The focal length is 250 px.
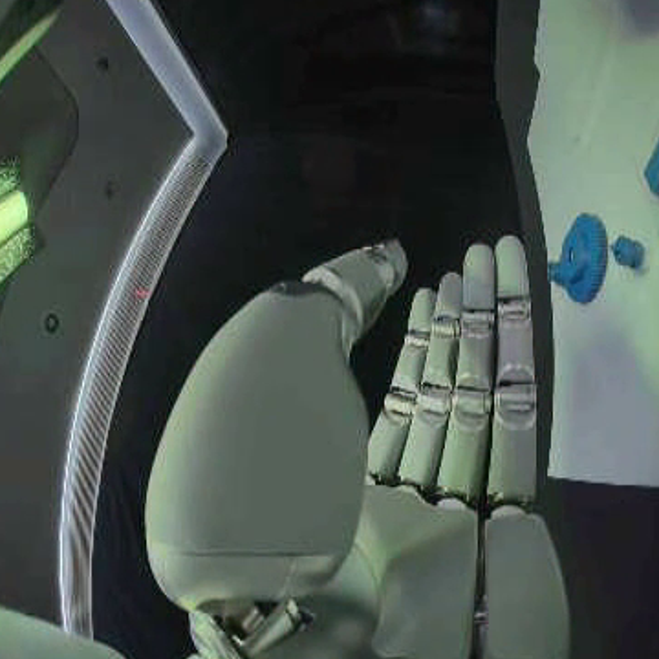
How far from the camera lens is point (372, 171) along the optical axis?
0.857 metres

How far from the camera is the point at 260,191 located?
106.3cm

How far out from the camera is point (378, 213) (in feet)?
2.624

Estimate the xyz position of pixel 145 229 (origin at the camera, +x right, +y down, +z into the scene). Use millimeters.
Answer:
(-1000, -434, 1113)

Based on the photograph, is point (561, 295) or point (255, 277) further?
point (255, 277)

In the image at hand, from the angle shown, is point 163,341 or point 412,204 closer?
point 412,204

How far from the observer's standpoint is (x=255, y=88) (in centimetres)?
112.0

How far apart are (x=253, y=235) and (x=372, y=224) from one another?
50.1cm

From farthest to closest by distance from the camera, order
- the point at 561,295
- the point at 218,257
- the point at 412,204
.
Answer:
the point at 218,257 → the point at 412,204 → the point at 561,295

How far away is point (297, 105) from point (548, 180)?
133.6 centimetres

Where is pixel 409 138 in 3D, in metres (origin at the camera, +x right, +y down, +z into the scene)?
(0.302, -0.602, 0.840)

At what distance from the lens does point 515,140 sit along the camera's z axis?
0.316m

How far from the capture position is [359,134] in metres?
0.940

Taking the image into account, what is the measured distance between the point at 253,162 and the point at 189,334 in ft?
2.481

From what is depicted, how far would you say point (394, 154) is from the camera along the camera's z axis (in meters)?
0.843

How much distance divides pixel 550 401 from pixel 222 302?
3.357 ft

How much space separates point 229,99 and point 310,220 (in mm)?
976

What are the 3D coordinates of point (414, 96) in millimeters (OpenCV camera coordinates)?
(366, -842, 897)

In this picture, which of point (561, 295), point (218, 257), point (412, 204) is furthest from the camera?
point (218, 257)

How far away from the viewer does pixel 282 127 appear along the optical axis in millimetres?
1165

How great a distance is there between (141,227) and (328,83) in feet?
3.728

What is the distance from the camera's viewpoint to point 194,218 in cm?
122.4
